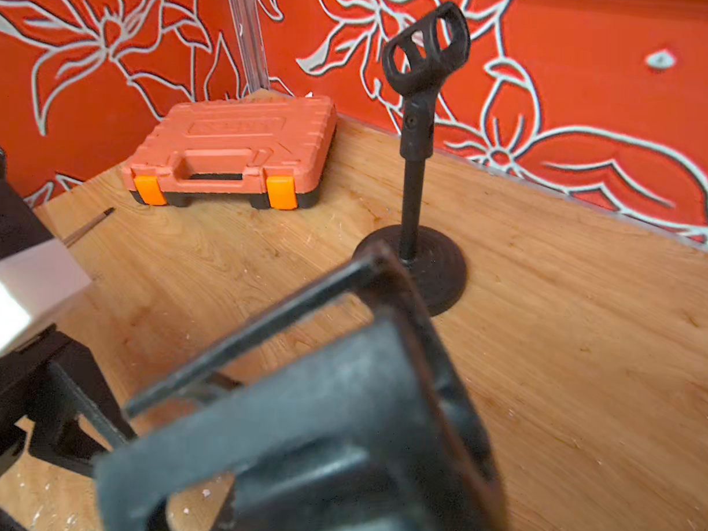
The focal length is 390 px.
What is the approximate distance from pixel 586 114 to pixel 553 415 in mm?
311

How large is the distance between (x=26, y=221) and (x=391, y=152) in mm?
501

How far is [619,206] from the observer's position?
1.587ft

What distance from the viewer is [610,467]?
28.7cm

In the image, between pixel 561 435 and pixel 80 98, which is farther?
pixel 80 98

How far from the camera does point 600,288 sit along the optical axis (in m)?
0.39

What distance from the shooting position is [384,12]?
55.0cm

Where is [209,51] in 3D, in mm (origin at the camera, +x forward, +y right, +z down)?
(705, -273, -372)

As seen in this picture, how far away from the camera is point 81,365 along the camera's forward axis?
0.18 m

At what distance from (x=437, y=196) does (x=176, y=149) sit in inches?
13.75

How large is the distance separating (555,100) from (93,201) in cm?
61.9

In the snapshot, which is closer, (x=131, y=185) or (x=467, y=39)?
(x=467, y=39)

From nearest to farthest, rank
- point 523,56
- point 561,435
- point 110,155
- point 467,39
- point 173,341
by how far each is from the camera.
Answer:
point 467,39 < point 561,435 < point 173,341 < point 523,56 < point 110,155

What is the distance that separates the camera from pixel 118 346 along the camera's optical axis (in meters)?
0.36

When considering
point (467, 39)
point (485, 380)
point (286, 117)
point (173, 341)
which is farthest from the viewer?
point (286, 117)

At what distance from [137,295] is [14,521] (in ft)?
1.02

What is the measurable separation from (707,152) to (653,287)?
13.1 centimetres

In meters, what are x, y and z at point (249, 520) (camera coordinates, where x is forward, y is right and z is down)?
(0.063, -0.018, 0.040)

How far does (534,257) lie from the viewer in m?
0.42

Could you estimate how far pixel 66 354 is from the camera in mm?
176

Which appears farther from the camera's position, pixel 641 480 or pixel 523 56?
pixel 523 56

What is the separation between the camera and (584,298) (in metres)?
0.39

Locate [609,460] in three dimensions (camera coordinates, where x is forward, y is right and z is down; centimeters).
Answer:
(29.1, 17.3, 12.6)
